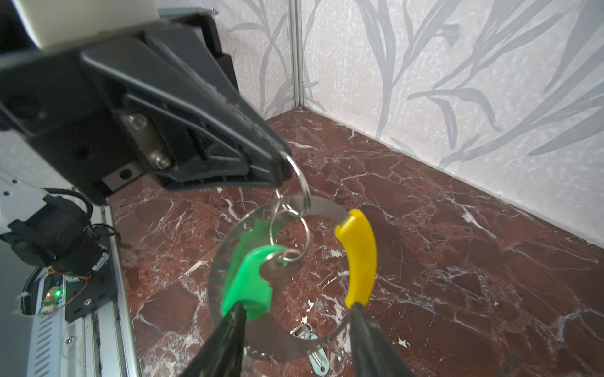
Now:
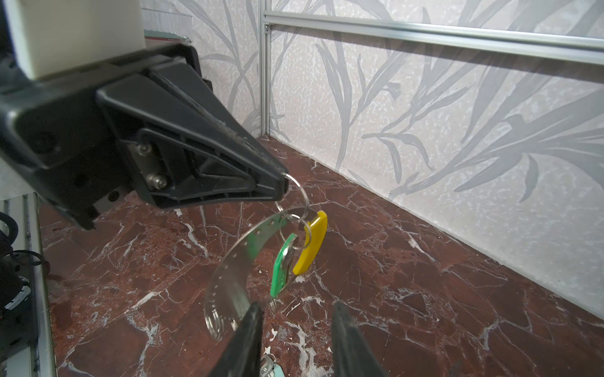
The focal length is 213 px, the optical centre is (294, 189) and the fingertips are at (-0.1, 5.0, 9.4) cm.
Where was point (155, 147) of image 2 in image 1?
[150, 120]
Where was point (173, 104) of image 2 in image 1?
[160, 67]
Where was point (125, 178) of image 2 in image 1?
[133, 156]
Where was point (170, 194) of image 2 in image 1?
[171, 175]
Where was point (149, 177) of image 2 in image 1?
[151, 155]
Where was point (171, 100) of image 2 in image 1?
[159, 63]
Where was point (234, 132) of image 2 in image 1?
[224, 99]
